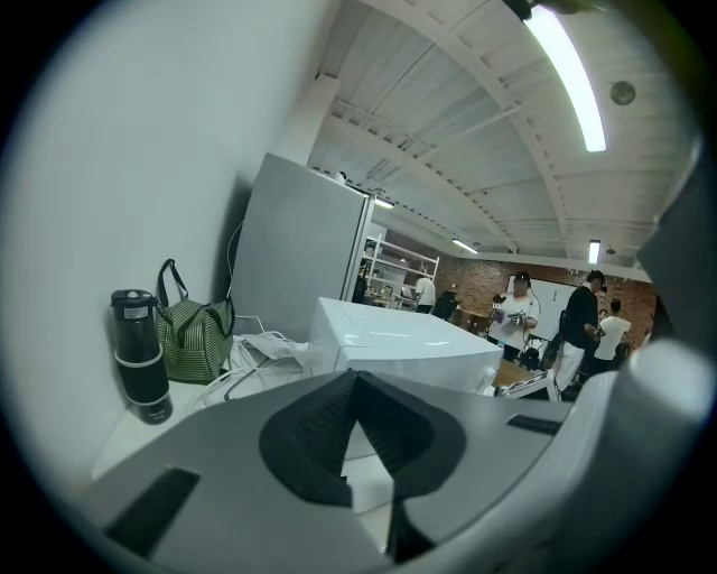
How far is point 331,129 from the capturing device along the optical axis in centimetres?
207.7

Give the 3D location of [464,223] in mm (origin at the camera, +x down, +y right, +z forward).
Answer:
(-1721, 3150, 4411)

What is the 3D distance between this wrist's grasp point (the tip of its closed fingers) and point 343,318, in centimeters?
31.4

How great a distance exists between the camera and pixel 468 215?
3838 mm

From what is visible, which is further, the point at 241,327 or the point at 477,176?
the point at 477,176

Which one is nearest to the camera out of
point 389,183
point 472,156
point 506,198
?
point 472,156

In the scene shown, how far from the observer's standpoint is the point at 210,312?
41.4cm

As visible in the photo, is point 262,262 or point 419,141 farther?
point 419,141

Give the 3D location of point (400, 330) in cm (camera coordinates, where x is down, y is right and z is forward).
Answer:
(12.9, 11.2, 43.1)

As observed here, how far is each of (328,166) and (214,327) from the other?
13.628ft

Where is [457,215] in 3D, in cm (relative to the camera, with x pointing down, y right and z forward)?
(-181.2, 273.6, 410.6)

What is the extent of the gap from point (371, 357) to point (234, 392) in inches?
18.35

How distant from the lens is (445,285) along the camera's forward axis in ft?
20.849

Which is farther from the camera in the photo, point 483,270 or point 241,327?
point 483,270

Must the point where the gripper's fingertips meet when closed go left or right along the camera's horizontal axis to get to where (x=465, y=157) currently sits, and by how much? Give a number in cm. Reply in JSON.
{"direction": "right", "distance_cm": 168.1}

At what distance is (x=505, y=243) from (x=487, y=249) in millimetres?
1181

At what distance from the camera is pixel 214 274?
727 mm

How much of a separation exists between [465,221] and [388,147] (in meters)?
3.241

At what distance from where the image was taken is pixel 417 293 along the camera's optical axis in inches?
166.68

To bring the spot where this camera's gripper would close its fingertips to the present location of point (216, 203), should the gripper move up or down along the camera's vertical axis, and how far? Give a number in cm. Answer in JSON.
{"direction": "up", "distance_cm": 40.7}

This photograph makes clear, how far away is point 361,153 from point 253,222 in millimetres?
3030

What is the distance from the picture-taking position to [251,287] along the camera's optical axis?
0.733 m

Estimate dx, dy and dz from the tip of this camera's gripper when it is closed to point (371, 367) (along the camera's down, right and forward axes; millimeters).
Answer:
(90, 14, 155)

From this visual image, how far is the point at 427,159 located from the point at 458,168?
0.575 m

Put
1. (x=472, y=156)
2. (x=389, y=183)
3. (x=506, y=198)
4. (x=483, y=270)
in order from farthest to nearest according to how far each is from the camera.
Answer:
(x=483, y=270)
(x=389, y=183)
(x=506, y=198)
(x=472, y=156)

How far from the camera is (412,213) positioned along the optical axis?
4.922 m

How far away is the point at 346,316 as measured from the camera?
0.437m
